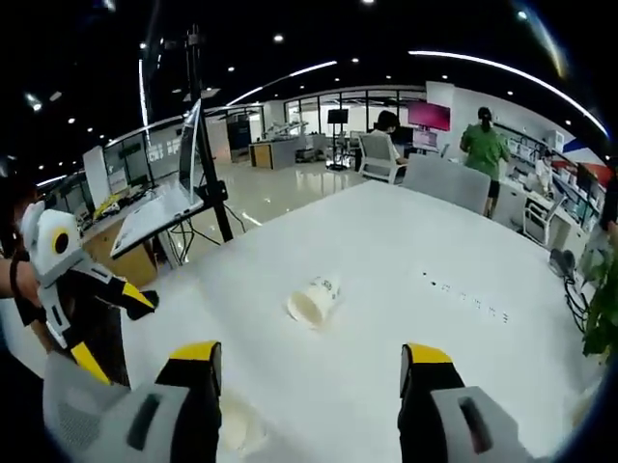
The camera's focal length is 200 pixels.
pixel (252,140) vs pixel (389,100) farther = Pixel (252,140)
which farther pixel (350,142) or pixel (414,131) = Pixel (350,142)
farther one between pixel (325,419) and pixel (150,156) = Pixel (150,156)
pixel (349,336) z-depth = 0.30 metres
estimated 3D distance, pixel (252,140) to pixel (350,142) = 2.86 metres
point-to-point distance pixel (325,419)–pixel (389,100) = 5.44 metres
